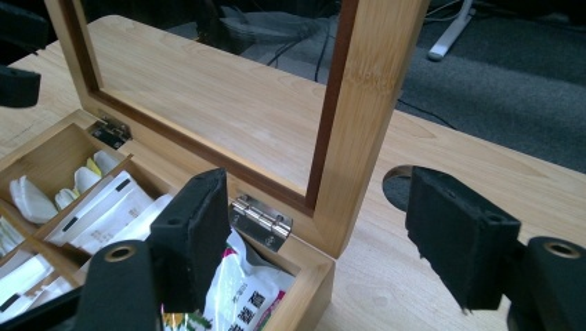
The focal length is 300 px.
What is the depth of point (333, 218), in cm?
13.8
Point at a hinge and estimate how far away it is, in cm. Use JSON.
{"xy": [254, 218], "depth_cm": 16.5}
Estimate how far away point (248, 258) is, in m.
0.168
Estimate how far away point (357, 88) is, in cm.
10.4
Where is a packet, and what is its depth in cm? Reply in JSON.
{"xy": [249, 287], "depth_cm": 15.6}
